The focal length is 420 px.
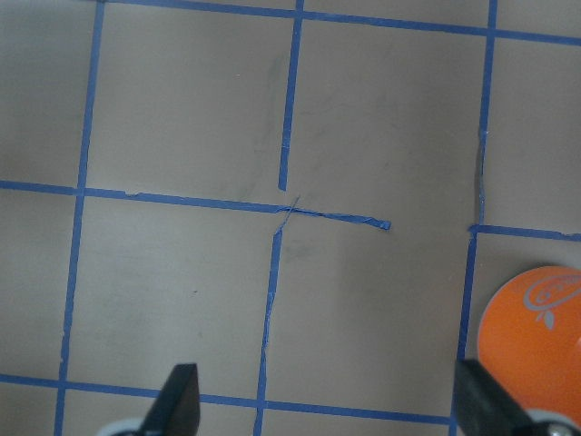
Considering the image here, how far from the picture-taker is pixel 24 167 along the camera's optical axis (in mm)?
513

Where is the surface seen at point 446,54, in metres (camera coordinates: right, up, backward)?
(0.187, 0.199, -0.510)

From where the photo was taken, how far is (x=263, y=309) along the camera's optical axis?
512 millimetres

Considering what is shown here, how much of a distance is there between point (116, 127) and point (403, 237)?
1.225 ft

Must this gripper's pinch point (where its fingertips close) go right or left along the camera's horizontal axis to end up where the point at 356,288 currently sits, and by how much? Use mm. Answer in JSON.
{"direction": "right", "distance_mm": 66}

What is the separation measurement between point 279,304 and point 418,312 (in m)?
0.169

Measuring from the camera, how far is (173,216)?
0.513 meters

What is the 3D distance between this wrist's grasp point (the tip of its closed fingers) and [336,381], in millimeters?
381

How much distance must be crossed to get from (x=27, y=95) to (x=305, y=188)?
0.358 m

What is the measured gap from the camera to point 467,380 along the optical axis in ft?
0.441

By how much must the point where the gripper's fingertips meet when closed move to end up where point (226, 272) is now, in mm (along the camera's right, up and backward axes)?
(-92, -7, -352)

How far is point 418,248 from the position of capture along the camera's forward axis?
511 millimetres

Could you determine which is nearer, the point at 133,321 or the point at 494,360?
the point at 494,360

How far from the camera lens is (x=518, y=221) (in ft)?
1.676

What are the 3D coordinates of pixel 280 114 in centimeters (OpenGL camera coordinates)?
(-1.4, 12.7, -51.1)

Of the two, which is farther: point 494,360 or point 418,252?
point 418,252

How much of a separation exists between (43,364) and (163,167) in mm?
283

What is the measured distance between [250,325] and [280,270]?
77 mm

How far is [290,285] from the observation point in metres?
0.512

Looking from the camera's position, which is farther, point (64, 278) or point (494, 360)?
point (64, 278)

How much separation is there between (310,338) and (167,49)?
1.285ft

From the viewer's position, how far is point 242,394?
51.3 cm

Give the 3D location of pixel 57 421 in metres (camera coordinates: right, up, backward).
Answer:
(-0.287, -0.248, -0.514)

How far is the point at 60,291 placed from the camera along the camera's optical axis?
0.514 metres

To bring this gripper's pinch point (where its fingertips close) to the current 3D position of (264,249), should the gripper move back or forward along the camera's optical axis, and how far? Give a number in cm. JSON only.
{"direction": "forward", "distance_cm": 35.2}
